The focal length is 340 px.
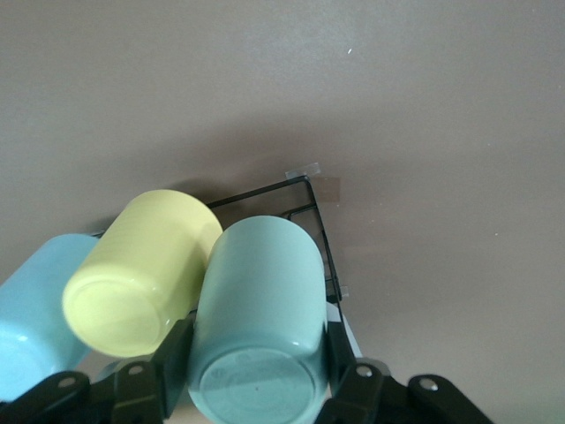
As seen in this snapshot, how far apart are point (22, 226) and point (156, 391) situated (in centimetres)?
30.7

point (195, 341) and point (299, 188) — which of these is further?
point (299, 188)

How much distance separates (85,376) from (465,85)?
1.037ft

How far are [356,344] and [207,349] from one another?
141 millimetres

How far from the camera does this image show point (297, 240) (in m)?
0.186

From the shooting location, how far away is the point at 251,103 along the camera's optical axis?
0.934 ft

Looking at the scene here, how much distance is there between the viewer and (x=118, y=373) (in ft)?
0.371

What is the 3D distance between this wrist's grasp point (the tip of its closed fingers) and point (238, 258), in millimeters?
40

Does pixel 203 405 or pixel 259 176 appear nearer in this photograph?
pixel 203 405

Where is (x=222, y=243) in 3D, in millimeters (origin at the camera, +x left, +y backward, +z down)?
(35, -189, 17)

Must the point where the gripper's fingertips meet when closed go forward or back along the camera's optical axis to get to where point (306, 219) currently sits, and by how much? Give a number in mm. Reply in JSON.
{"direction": "forward", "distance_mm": 154}

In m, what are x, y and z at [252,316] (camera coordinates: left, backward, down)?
(0.013, -0.132, 0.040)

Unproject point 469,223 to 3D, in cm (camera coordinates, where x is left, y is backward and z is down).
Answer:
(-17.5, -32.3, 0.9)

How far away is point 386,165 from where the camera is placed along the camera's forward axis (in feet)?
0.996

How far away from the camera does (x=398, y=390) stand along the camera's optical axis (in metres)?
0.109

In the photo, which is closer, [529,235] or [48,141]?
[48,141]

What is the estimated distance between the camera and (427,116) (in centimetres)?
28.8

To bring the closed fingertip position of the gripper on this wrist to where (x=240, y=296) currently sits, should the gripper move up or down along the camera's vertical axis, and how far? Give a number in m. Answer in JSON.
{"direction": "up", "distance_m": 0.025}

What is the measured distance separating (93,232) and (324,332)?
0.272 metres

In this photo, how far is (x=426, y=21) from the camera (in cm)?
26.4

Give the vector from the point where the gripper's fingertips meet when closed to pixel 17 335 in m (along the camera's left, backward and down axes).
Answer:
(0.123, -0.006, 0.001)

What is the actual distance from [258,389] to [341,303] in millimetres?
235

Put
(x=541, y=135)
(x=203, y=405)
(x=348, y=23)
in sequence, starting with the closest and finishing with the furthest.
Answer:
(x=203, y=405)
(x=348, y=23)
(x=541, y=135)

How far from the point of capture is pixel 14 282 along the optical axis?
0.640 feet

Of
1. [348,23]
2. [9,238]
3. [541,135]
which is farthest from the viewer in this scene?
[9,238]

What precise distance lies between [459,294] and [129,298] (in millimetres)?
320

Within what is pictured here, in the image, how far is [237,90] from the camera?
281 millimetres
